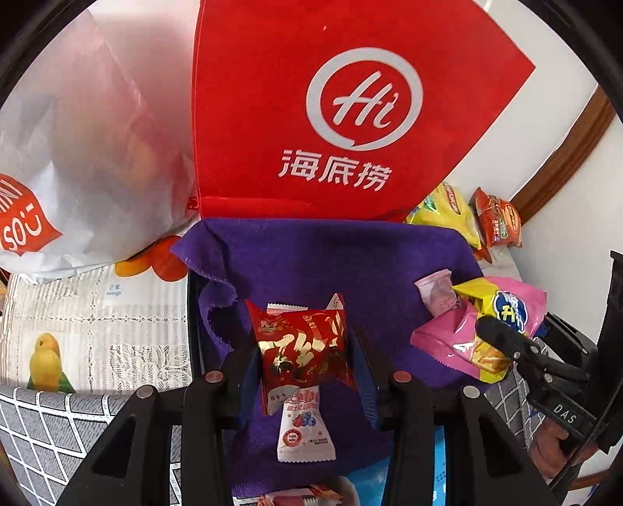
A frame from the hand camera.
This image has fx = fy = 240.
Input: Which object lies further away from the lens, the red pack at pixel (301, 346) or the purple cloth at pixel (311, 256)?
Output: The purple cloth
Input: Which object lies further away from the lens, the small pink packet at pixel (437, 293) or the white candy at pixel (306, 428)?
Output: The small pink packet
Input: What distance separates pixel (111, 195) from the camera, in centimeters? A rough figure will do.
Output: Around 12cm
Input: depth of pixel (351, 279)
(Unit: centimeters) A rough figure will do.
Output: Around 24cm
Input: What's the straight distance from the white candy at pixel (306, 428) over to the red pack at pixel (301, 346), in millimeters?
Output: Around 82mm
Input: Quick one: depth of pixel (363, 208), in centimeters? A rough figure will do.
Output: Around 23cm
